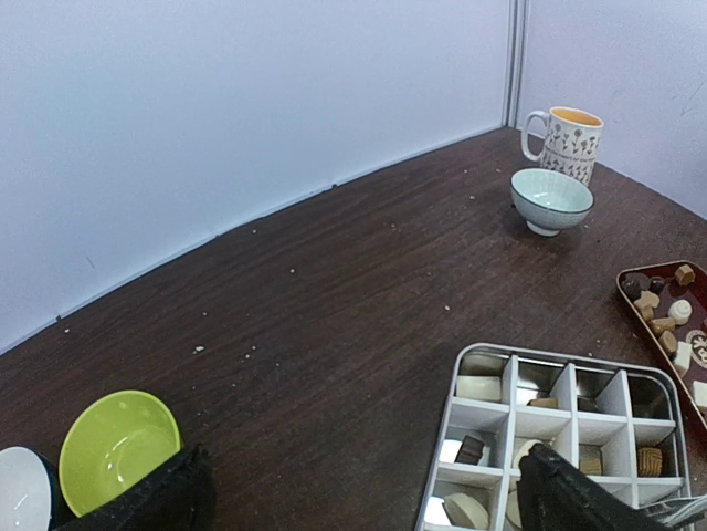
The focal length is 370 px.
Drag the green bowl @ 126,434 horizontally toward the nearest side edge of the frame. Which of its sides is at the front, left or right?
Left
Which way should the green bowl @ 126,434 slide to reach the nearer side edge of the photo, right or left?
Left
